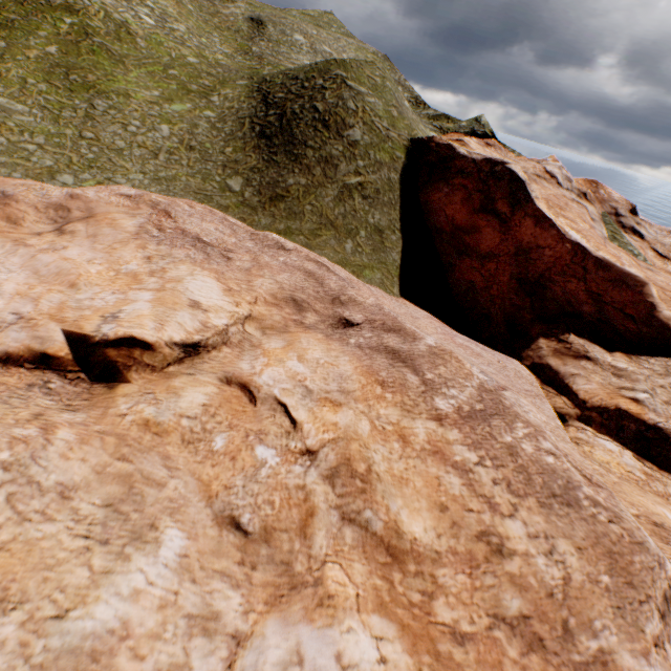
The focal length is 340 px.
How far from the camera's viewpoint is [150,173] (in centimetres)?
2347

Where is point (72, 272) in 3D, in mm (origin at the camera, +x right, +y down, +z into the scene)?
(-11761, -2840, 15023)

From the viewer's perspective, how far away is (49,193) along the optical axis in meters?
18.8

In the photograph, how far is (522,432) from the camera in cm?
1301

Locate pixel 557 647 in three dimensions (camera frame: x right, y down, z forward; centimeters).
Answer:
(568, 799, 859)

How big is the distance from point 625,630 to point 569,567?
159cm

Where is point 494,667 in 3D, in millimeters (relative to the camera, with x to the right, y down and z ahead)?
(3954, 8260, 8352)

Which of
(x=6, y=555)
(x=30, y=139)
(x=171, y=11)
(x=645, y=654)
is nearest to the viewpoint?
(x=6, y=555)

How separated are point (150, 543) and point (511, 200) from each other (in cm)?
2801

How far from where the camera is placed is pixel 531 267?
2395 centimetres

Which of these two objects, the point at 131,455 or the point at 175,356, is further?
the point at 175,356

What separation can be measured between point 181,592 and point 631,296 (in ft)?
95.1

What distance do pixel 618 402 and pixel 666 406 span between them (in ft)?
10.9

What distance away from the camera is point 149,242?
698 inches

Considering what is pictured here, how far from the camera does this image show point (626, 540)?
1034 centimetres

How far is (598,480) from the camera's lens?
12.3 m

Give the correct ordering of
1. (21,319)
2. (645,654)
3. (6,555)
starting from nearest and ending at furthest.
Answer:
1. (6,555)
2. (645,654)
3. (21,319)

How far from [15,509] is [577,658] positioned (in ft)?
47.9

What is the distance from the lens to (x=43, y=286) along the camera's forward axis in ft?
46.3

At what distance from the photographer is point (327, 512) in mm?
10703

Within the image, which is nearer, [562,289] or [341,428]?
[341,428]

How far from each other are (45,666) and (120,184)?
24.0 metres
